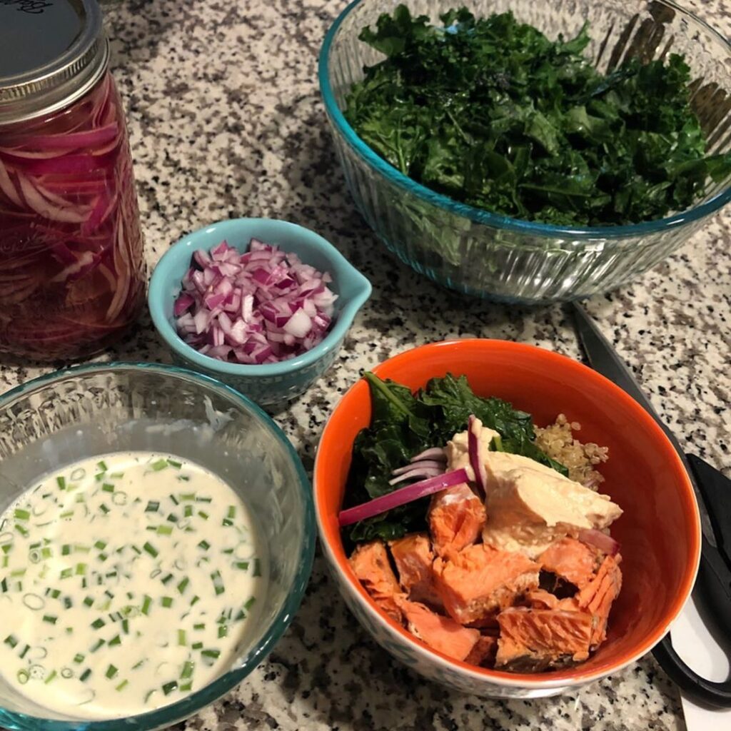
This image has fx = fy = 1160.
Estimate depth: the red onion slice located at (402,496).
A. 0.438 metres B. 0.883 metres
A
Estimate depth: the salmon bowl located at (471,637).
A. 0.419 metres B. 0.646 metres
A
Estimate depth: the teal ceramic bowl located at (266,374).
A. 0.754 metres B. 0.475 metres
B
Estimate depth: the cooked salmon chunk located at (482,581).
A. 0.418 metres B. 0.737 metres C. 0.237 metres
A
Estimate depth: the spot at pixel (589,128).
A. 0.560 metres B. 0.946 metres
A
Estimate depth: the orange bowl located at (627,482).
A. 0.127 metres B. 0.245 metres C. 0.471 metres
C
